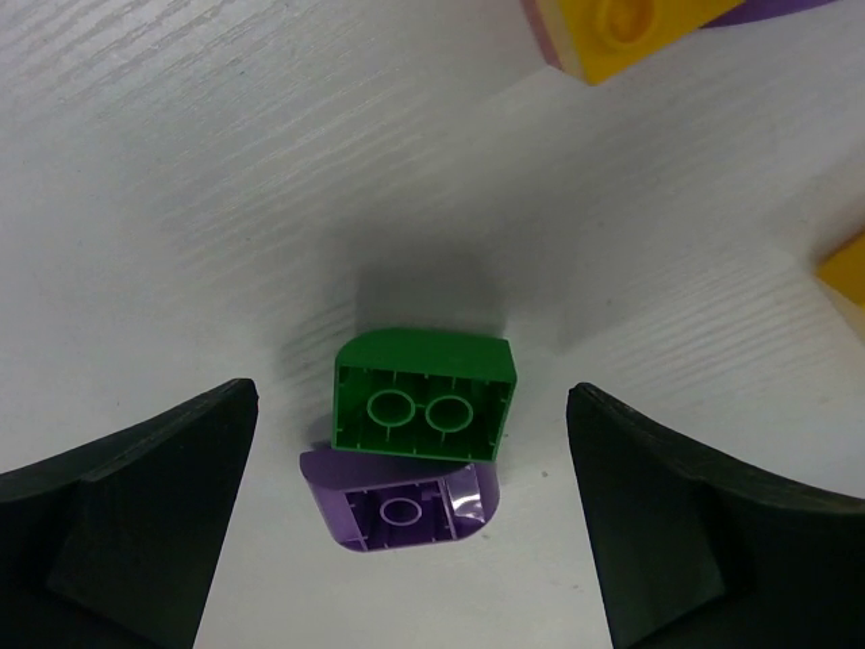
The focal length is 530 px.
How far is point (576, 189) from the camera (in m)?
0.132
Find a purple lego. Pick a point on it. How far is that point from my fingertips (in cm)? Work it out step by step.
Where the fingertips would meet: at (407, 393), depth ≈ 14.9 cm
Purple lego: at (380, 500), depth ≈ 16.7 cm
Ahead = object depth − fingertip depth = 16.7 − 14.9 = 1.8 cm
Right of the fingertips ≈ -0.9 cm
Down from the fingertips ≈ 3.6 cm
Straight-line distance = √(ahead² + right² + down²) = √(1.8² + (-0.9)² + 3.6²) = 4.1 cm
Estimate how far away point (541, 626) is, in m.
0.243
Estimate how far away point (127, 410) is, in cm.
17.0
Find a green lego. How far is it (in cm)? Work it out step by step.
Pixel: (419, 392)
Opposite edges: (335, 384), (510, 402)
Apparent size = √((510 − 335)² + (402 − 384)²) = 176 px
Real size ≈ 4.6 cm
Distance = focal length × real size / apparent size = 530 × 4.6 / 176 = 13.9 cm
